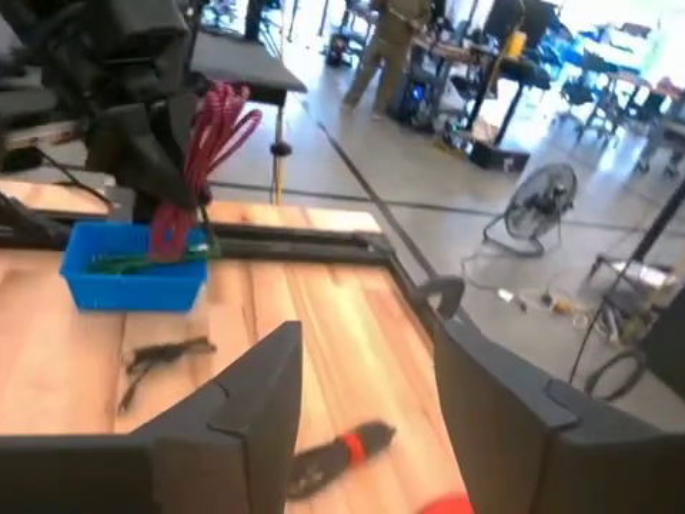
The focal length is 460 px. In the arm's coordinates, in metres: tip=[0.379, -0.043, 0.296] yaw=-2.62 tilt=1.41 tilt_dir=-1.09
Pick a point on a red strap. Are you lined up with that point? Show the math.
Red strap: pixel (353, 441)
Spot straight below the gripper: below the image
Error right in the image ≈ 0.080 m
Error up in the image ≈ 0.205 m
Image right, in the arm's axes = (cos(yaw), sin(yaw)) = (cos(-2.62), sin(-2.62)) = (-0.867, -0.498)
Image up, in the arm's axes = (-sin(yaw), cos(yaw)) = (0.498, -0.867)
Move = error right × image right + error up × image up = 0.080 × (-0.867, -0.498) + 0.205 × (0.498, -0.867) = (0.033, -0.218) m
Target = tip + move = (0.379, -0.043) + (0.033, -0.218) = (0.412, -0.261) m
Distance to move = √(0.033² + (-0.218)²) = 0.220 m
Lined up (within 0.02 m)? 0.220 ≥ 0.02, so no
